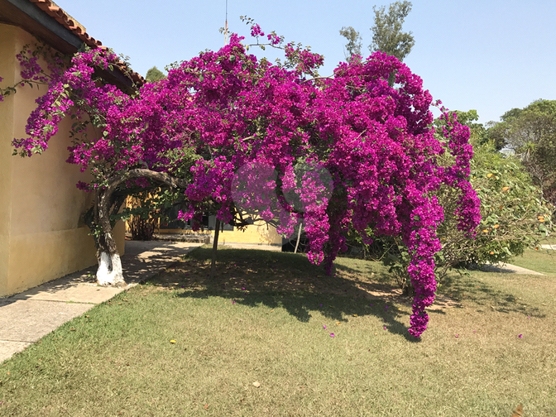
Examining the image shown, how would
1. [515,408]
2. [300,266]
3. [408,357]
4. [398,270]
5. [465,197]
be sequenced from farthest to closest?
1. [300,266]
2. [398,270]
3. [465,197]
4. [408,357]
5. [515,408]

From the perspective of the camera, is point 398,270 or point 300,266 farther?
point 300,266

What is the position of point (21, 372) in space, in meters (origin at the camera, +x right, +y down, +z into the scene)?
(-2.44, 1.57, 3.92)

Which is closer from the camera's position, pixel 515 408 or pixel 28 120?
pixel 515 408

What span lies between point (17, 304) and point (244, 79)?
4.75 metres

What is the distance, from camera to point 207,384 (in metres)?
3.97

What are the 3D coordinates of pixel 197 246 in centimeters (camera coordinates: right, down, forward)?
(-263, 122, 1327)

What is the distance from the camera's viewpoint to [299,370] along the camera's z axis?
4436 mm

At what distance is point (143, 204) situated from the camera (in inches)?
328

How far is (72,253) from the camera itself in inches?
322

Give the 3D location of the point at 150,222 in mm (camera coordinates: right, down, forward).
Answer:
(-4462, 472, 14206)

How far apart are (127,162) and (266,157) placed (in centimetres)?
256

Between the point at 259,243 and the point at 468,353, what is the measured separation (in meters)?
9.84

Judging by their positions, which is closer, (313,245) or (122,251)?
(313,245)

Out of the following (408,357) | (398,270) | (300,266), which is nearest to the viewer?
(408,357)

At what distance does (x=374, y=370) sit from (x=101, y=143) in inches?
207

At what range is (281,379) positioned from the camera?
4.20 metres

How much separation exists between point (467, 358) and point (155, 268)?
6.68 m

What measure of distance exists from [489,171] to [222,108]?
5.58 metres

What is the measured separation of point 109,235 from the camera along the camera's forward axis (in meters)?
7.40

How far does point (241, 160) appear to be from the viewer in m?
6.06

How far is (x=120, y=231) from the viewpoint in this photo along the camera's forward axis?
34.3 ft

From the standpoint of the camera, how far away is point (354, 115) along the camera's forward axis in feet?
19.0
